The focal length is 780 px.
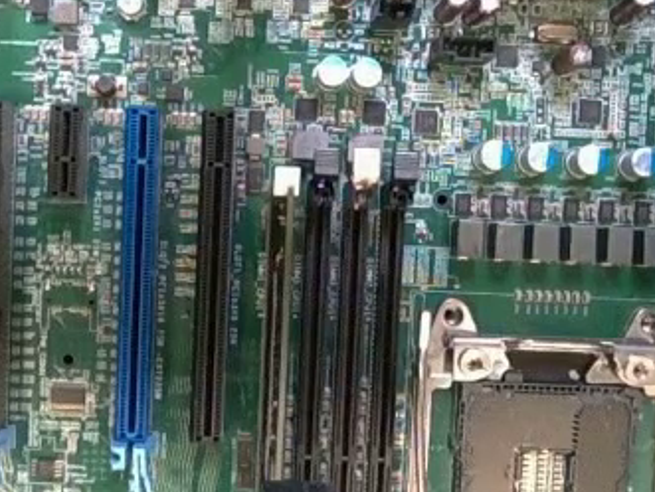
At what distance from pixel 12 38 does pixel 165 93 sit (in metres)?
0.045

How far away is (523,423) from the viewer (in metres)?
0.225

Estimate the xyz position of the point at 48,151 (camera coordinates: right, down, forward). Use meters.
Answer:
(-0.075, -0.026, 0.204)

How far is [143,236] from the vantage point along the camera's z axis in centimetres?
20.5

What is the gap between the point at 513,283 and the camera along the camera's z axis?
0.741ft

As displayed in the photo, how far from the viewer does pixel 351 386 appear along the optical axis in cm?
21.7

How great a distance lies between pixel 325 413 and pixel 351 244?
1.88 inches

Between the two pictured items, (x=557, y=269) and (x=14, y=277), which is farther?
(x=557, y=269)

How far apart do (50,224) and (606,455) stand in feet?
0.558

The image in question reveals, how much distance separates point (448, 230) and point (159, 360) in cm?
8.8

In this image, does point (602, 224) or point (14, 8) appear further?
point (602, 224)

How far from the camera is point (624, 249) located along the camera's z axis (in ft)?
0.739

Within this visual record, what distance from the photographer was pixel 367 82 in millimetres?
214

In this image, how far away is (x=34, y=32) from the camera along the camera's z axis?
0.686 feet

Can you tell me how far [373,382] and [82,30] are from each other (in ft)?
0.415

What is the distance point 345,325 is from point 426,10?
90 mm

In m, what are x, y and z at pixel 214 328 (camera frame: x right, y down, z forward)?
(-0.031, 0.023, 0.210)

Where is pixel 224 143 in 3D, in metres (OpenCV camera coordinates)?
(-0.028, -0.027, 0.208)

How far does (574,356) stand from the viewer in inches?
8.93

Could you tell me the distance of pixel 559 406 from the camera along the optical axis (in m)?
0.227
